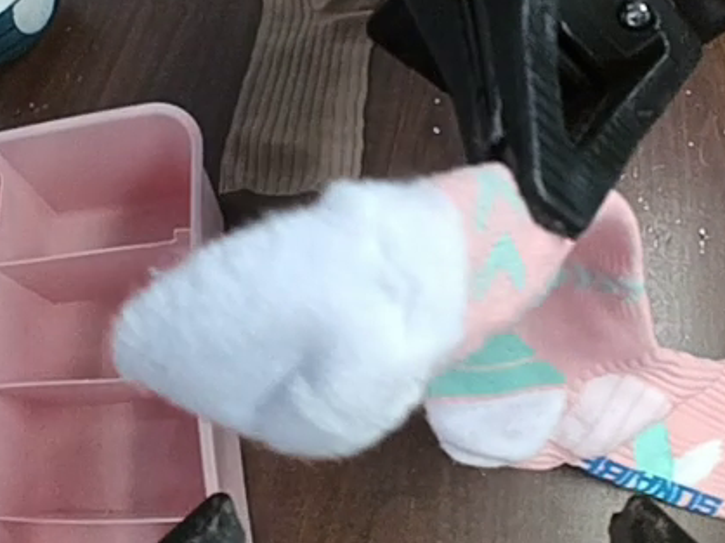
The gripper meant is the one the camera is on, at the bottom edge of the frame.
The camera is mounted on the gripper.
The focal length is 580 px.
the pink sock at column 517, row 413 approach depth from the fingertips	103 mm.
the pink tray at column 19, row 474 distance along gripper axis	84 mm.
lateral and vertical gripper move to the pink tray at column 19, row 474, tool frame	Left 195 mm, down 111 mm.
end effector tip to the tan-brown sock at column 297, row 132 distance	280 mm.
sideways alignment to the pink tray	Left 195 mm.
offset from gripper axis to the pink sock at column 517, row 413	Right 34 mm, down 66 mm.
